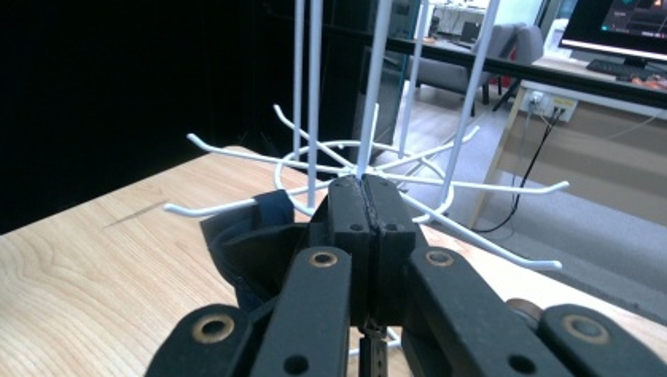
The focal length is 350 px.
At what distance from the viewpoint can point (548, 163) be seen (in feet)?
4.37

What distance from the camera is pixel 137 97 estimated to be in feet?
3.70

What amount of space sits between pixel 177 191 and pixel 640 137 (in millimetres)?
1415

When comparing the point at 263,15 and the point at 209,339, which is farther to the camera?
the point at 263,15

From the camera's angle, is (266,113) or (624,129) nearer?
(624,129)

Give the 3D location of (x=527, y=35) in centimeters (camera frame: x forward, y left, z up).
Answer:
(301.4, -170.2, 134.1)

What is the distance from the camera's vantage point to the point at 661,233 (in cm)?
177.2

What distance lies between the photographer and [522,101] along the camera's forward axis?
1274 millimetres

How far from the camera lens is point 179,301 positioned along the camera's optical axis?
354 mm

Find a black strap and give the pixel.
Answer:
(250,242)

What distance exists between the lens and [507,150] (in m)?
1.40

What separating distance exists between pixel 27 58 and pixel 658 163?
189.0cm

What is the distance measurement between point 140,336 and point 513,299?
15.69 inches

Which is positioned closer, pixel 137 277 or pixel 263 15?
pixel 137 277

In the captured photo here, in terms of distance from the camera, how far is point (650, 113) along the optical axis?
1.10 m

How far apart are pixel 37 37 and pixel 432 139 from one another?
224.0cm

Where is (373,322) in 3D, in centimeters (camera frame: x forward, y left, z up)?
(8.7, -1.0, -3.4)

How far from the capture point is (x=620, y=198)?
1263mm
